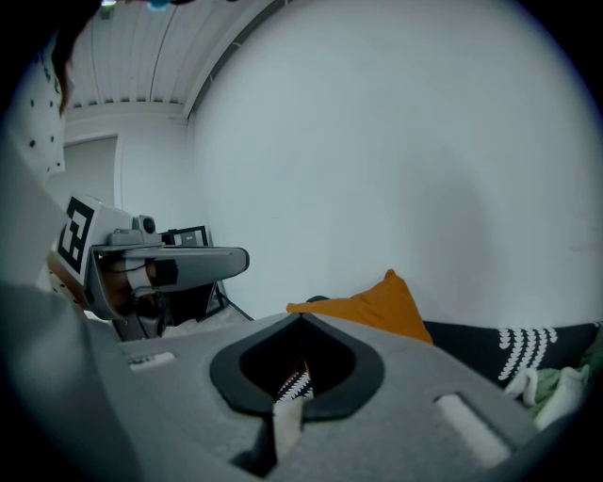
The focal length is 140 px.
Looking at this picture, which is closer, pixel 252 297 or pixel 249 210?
pixel 249 210

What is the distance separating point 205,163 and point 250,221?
1.01 metres

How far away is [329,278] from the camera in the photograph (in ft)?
1.83

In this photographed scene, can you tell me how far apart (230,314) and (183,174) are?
1.88 metres

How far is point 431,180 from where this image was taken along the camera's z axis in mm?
286

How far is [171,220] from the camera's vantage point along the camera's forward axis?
55.78 inches

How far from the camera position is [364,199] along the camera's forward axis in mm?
416

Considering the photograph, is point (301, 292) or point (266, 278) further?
point (266, 278)

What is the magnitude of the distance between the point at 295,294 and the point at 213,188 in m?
1.17

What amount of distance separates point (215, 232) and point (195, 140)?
4.389 feet

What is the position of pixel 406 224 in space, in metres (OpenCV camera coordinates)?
(0.295, -0.049, 0.354)

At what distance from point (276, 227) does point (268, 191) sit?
0.18m

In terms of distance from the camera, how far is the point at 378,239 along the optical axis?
41.5 centimetres

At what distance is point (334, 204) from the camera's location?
1.585ft

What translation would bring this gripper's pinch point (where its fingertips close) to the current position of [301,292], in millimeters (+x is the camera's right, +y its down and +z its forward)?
(-4, 198, 574)

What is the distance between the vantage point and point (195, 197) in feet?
5.31

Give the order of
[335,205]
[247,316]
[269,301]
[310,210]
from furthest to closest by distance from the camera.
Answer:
[247,316], [269,301], [310,210], [335,205]

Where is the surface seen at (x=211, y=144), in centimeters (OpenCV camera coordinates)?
(-85.3, -90.7, 103.7)

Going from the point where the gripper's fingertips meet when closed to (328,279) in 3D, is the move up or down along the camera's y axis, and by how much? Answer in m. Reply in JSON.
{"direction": "down", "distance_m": 0.099}

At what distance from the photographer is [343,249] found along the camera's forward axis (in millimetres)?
498

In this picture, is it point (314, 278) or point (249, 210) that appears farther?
point (249, 210)

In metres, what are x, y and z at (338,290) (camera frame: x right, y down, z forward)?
(0.141, 0.195, 0.542)

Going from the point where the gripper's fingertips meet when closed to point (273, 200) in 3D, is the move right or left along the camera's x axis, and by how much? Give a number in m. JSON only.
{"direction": "left", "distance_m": 0.136}

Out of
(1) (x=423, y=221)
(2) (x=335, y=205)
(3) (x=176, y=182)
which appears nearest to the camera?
(1) (x=423, y=221)

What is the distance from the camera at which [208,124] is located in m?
1.04

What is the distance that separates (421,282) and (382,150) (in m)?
0.41

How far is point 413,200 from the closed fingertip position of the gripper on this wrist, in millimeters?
418
